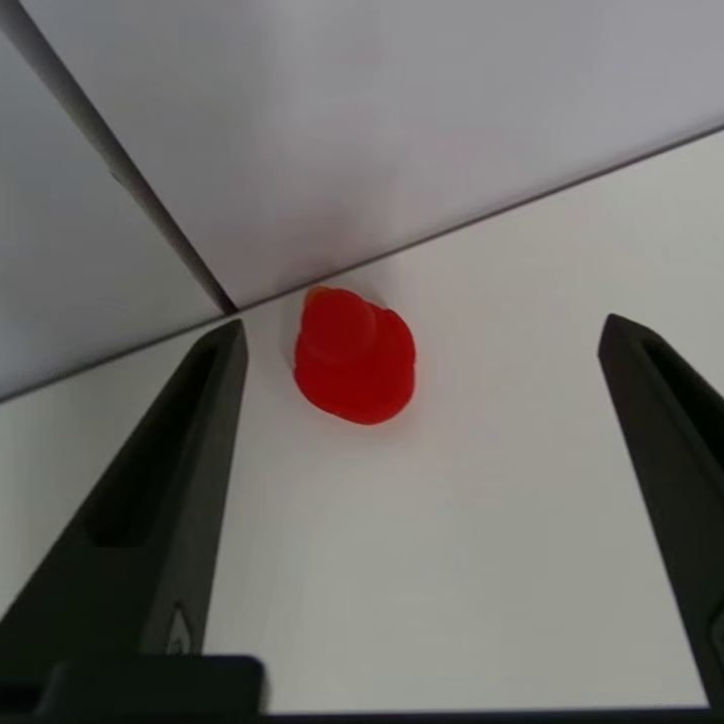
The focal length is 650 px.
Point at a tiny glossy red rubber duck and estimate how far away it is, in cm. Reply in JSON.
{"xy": [356, 350], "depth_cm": 22.7}
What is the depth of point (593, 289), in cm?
27.4
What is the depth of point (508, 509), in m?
0.252
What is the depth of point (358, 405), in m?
0.240
